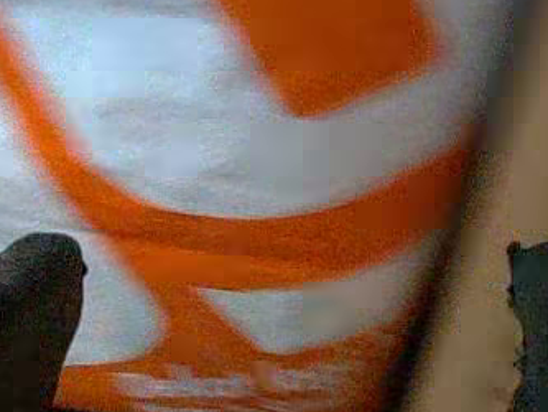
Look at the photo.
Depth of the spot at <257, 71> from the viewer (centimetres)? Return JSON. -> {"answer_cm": 18.2}
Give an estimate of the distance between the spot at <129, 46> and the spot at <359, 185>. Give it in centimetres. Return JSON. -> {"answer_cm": 8.0}
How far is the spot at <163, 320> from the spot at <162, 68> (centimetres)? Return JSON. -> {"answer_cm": 10.2}
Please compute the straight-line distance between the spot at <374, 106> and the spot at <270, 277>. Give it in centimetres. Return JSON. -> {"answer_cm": 7.1}
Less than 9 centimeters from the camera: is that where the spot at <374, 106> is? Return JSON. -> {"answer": false}
